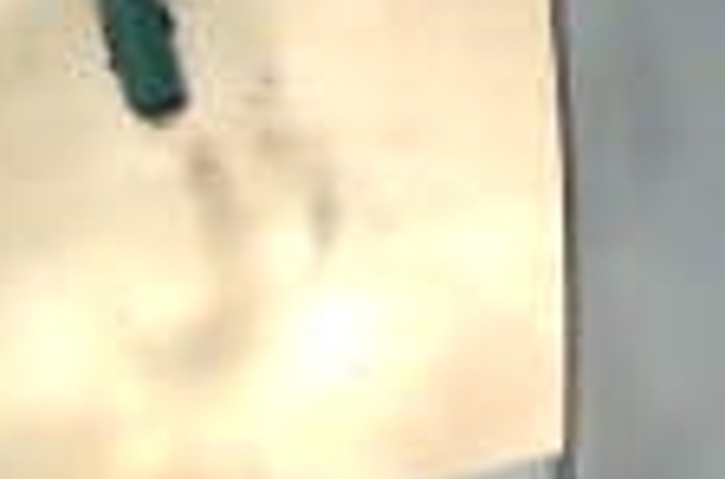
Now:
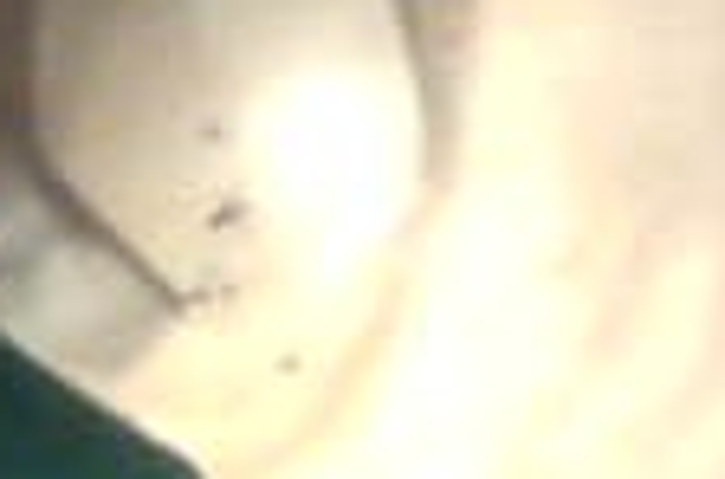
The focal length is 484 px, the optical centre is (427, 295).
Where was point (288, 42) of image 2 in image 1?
[294, 47]
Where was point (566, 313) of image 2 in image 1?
[379, 172]
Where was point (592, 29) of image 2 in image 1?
[393, 64]
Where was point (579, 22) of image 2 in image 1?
[388, 61]
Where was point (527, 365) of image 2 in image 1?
[359, 192]
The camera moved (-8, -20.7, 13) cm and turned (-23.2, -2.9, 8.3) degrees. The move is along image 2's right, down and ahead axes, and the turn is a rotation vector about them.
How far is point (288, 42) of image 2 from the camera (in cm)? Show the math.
Same point in image 1: (294, 47)
Lens distortion: too large to triangulate
Depth ≈ 8.5 cm
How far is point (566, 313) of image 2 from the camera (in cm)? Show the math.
Same point in image 1: (379, 172)
Lens distortion: small
With the camera's turn undone = (379, 172) rotated by (23.2, 2.9, -8.3) degrees = (359, -64)
Shift in y = -64 - 313 = -377 px
Pixels from centre = -64 - 295 = -359 px
Depth = (focal length × move down - pixels from centre × move ahead) / shift = (484 × (-20.7) - (-359) × 13) / (-377) = (-10018.8 - (-4667)) / (-377) = -5351.8 / (-377) = 14.2 cm
